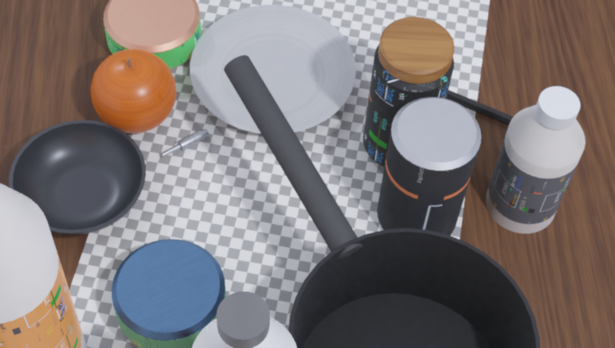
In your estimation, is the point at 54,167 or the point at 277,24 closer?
the point at 54,167

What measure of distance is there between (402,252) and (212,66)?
27.0 cm

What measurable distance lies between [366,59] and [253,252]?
224 millimetres

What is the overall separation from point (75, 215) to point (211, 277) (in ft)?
0.45

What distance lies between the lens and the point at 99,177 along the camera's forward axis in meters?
0.89

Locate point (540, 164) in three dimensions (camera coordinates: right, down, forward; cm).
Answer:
(17.4, -0.7, 80.4)

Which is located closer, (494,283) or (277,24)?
(494,283)

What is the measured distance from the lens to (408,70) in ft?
2.63

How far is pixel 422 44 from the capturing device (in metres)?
0.82

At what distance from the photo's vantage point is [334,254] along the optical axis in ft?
2.49

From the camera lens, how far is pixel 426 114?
2.607ft

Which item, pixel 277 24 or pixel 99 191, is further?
pixel 277 24

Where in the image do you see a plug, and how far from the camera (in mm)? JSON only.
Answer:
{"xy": [188, 141], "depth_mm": 911}

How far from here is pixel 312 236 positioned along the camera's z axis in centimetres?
87.5

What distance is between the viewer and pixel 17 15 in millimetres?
992

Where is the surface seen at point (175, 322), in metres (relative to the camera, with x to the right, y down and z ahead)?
(-0.096, 0.109, 0.790)

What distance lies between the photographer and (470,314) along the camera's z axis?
824mm

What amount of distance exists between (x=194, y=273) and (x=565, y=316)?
291 millimetres
